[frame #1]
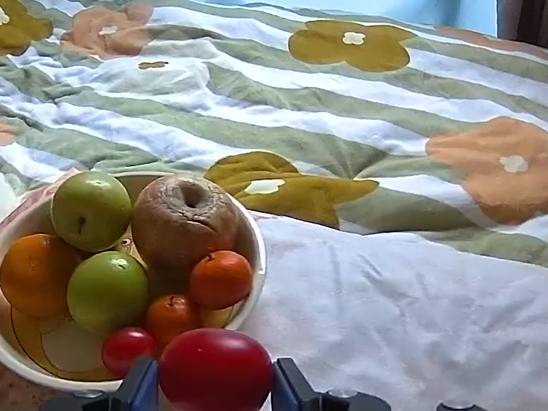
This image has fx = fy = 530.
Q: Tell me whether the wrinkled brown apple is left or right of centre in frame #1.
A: left
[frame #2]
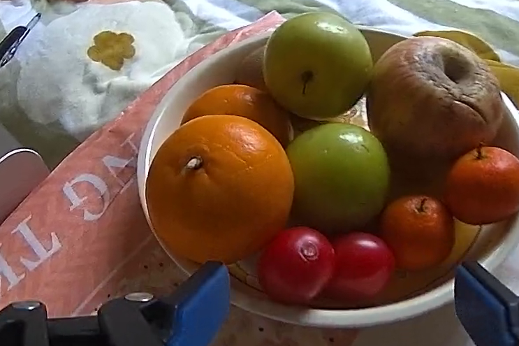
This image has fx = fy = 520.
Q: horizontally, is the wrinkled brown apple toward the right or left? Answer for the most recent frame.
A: right
